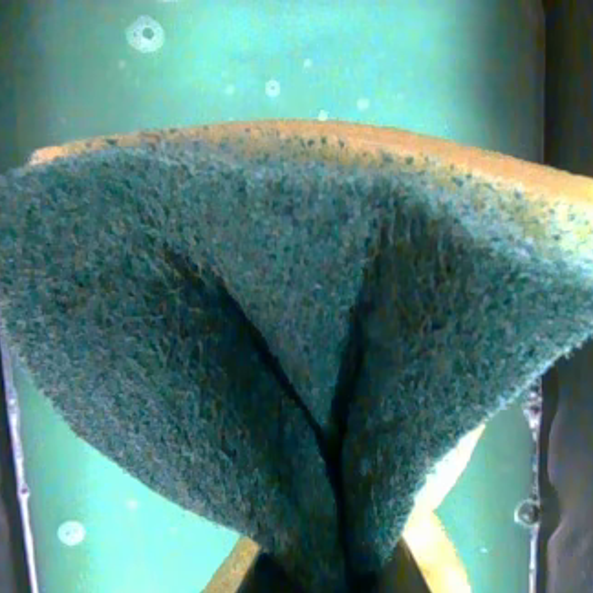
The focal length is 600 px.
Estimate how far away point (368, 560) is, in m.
0.072
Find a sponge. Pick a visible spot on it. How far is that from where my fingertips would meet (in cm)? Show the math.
Where the fingertips would meet: pixel (334, 540), depth ≈ 9.5 cm
Sponge: pixel (291, 290), depth ≈ 6.6 cm
Ahead = object depth - fingertip depth = 6.6 - 9.5 = -2.9 cm
Right of the fingertips ≈ -0.4 cm
Down from the fingertips ≈ -3.8 cm
Distance = sqrt(ahead^2 + right^2 + down^2) = sqrt((-2.9)^2 + (-0.4)^2 + (-3.8)^2) = 4.8 cm
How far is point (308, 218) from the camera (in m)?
0.063
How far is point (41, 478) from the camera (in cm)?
20.0
